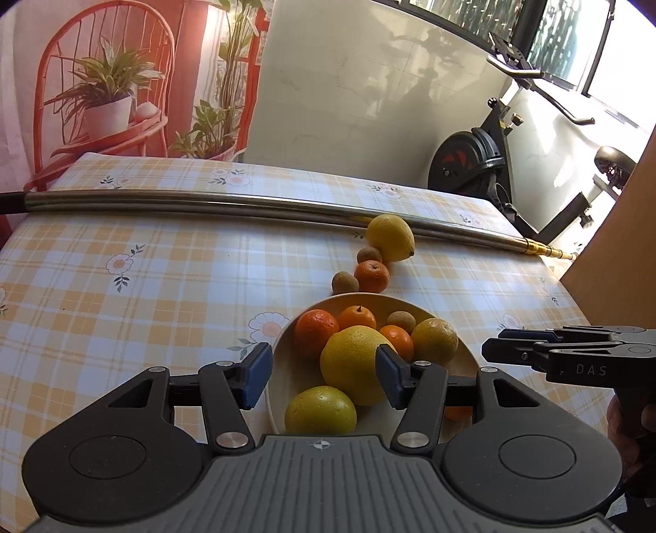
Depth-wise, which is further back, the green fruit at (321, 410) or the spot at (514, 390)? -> the green fruit at (321, 410)
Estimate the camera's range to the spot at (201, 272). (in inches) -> 11.7 inches
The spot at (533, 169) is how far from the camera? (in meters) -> 1.126 meters
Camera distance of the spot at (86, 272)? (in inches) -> 9.9 inches
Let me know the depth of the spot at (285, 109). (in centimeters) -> 125.3 centimeters
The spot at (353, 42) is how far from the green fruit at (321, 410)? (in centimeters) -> 146.3 centimeters
